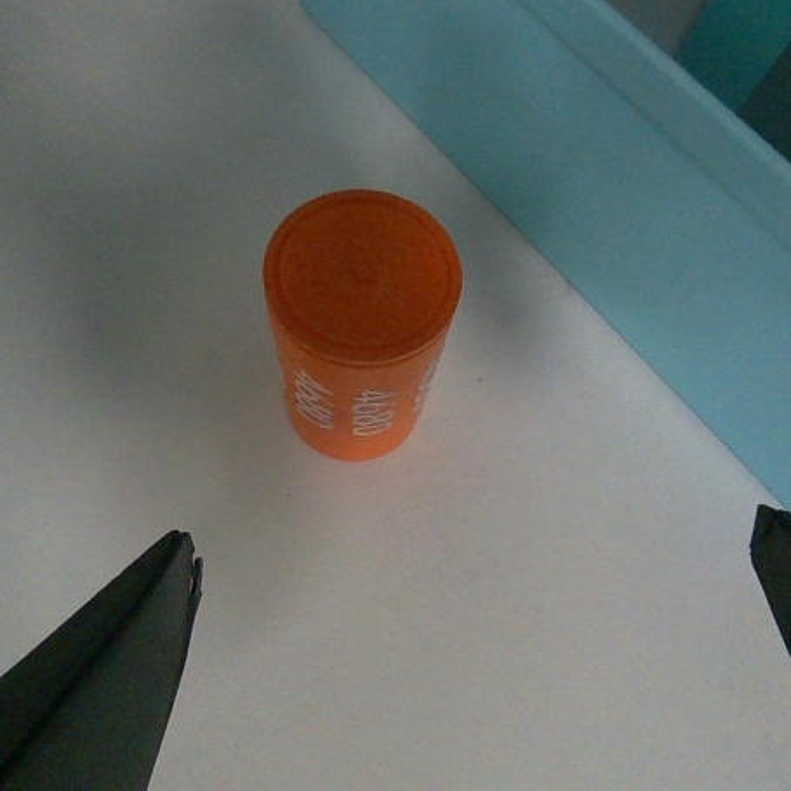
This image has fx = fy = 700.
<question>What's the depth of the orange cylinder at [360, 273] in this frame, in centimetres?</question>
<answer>The distance from the camera to the orange cylinder at [360, 273] is 16.1 centimetres.</answer>
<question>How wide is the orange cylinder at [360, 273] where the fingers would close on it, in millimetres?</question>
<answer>Measured across, the orange cylinder at [360, 273] comes to 42 millimetres.</answer>
